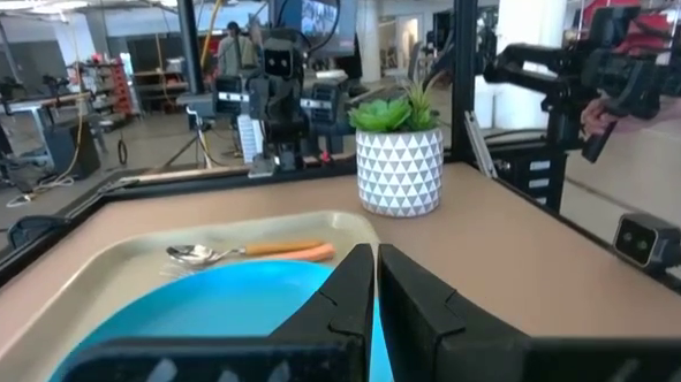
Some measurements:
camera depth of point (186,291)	0.373 m
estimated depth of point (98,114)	4.723 m
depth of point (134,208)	0.679 m
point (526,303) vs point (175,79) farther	point (175,79)
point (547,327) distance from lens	0.321 m
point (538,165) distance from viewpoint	0.812 m
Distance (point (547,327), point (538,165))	0.580 m
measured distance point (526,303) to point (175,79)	5.501 m
